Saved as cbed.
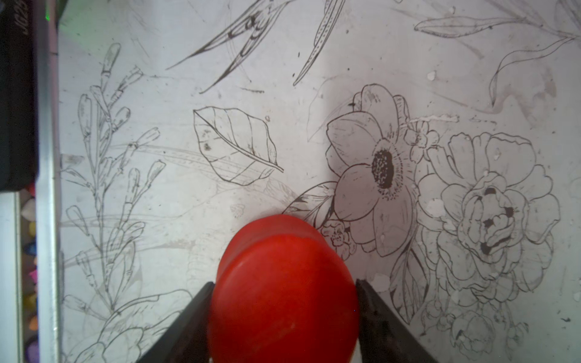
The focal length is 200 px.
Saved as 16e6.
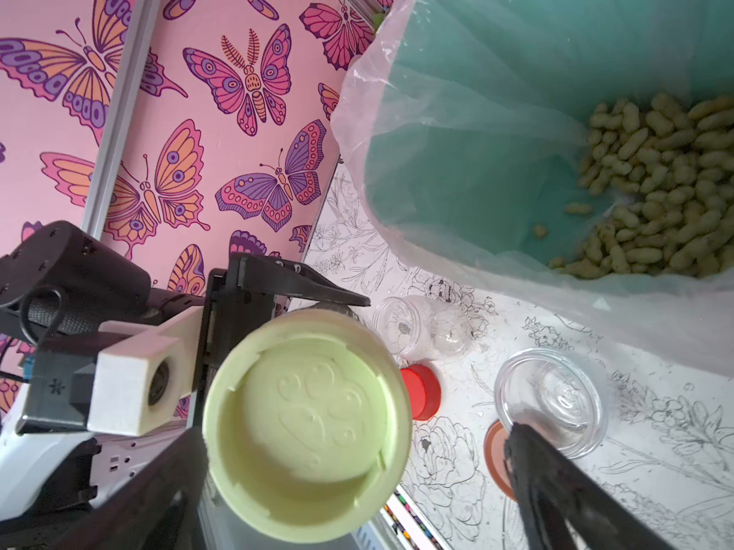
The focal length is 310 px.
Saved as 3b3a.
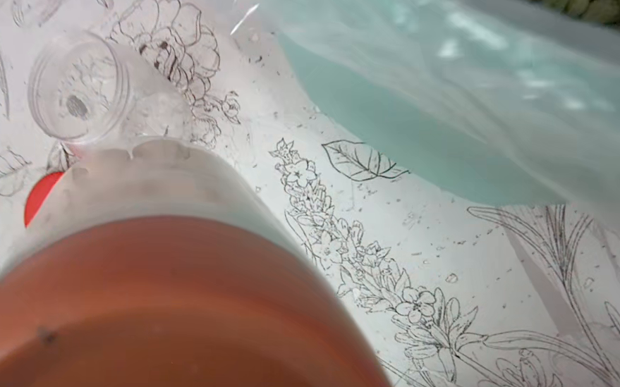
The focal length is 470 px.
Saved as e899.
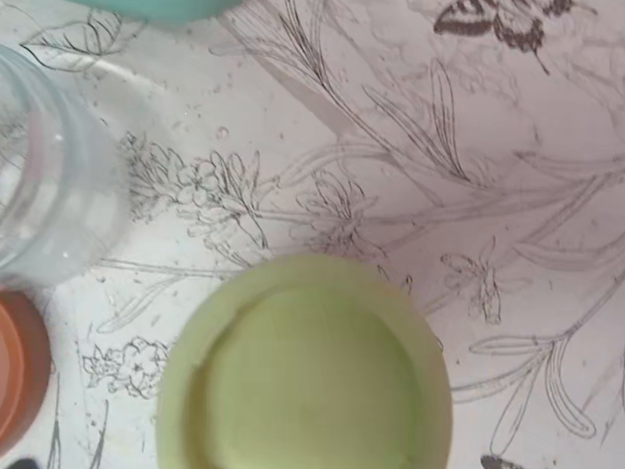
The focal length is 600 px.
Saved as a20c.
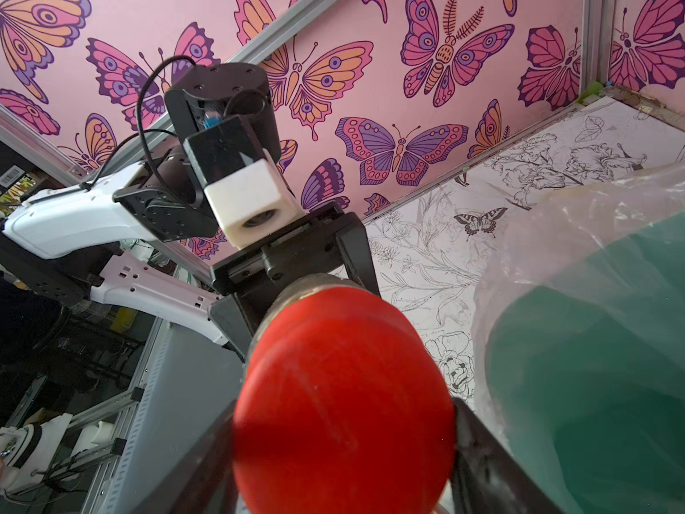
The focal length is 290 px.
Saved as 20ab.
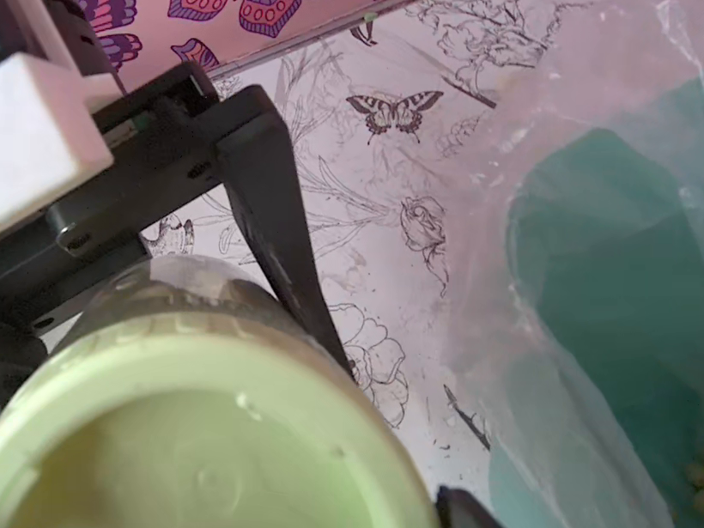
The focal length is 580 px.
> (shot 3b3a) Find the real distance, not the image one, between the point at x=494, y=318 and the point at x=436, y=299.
3.2 centimeters
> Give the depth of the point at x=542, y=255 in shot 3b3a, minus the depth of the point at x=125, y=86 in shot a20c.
-17.8 centimeters
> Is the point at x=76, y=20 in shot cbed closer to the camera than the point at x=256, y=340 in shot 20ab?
No
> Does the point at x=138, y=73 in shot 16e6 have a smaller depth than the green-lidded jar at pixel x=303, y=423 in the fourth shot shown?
No
